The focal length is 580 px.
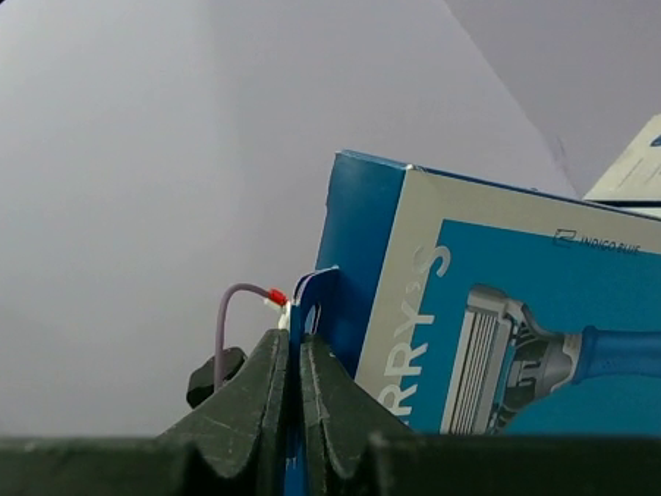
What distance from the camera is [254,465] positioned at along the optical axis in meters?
0.067

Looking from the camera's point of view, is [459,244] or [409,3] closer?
[459,244]

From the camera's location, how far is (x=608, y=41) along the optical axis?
0.840 m

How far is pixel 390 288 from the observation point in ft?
0.461

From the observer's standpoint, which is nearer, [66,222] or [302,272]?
[66,222]

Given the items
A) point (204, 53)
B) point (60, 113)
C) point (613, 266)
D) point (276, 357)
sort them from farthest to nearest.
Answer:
point (204, 53) → point (60, 113) → point (613, 266) → point (276, 357)

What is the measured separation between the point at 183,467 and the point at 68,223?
817 mm

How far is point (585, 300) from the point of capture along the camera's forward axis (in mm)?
168

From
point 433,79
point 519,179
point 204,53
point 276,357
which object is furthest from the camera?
point 519,179

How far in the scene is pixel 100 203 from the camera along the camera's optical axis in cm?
79.1

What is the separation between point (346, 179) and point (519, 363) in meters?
0.071

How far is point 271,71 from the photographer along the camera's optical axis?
34.70 inches

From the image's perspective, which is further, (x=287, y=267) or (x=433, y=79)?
(x=433, y=79)

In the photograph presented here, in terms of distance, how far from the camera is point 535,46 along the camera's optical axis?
944 millimetres

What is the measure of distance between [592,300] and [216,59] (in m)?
0.777

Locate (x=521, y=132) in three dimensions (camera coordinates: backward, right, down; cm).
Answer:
(-108.5, 35.1, -21.3)

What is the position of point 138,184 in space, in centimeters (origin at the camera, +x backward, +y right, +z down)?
(-81.0, -27.4, -9.1)

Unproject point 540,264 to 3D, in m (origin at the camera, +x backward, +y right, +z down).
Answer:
(-0.157, 0.056, 0.005)

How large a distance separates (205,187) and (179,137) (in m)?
0.081

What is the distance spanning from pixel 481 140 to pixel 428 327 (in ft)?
3.158

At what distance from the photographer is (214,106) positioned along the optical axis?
0.849m

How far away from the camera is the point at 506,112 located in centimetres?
106.9

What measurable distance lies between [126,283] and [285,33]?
1.469 ft
